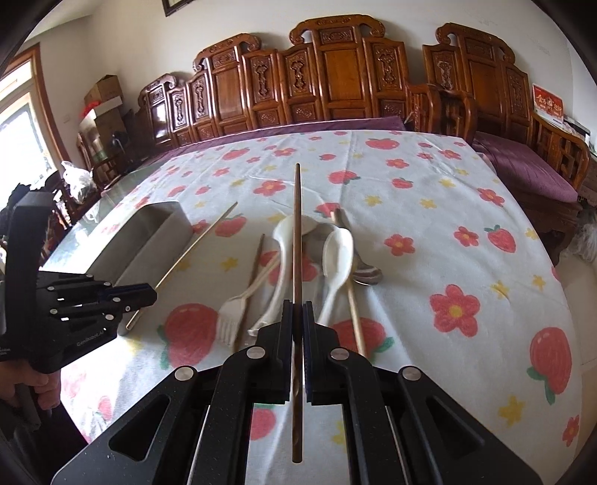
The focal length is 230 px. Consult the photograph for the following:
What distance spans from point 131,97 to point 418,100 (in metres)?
2.21

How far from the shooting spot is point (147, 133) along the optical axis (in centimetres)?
145.6

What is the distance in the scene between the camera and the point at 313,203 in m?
0.32

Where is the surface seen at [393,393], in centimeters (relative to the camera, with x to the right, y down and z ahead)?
(3.4, 5.0, 6.4)

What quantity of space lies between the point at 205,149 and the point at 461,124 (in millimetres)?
902

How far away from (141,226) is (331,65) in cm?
118.9

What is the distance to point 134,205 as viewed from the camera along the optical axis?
0.50 m

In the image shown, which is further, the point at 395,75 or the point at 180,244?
the point at 395,75

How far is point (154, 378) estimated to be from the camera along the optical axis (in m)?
0.17

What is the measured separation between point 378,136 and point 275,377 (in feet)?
1.91

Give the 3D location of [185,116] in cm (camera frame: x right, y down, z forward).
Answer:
(-80.7, -97.3, 130.7)

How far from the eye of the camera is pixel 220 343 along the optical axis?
0.19 metres

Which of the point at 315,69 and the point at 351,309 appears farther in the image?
the point at 315,69

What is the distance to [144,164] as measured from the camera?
4.446 ft

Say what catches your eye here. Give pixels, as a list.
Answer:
- dark chopstick (297,238)

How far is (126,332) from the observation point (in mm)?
214

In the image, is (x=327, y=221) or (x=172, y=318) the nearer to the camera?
(x=172, y=318)

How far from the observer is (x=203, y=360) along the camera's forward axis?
0.18 metres
